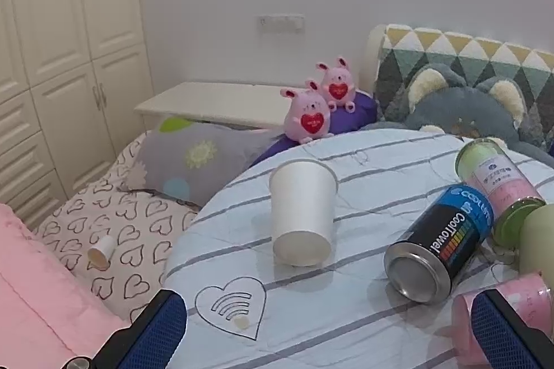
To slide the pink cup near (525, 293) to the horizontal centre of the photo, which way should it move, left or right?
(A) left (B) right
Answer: (A) left
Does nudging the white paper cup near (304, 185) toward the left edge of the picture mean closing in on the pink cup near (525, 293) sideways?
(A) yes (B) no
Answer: (B) no
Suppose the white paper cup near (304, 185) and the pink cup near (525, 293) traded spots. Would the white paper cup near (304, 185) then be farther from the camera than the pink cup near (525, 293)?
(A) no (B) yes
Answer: (A) no
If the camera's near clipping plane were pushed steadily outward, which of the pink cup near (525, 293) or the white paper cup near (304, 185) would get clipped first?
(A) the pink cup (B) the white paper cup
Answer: (A) the pink cup
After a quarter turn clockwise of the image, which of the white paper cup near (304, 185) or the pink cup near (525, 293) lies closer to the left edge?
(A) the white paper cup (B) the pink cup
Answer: (B) the pink cup
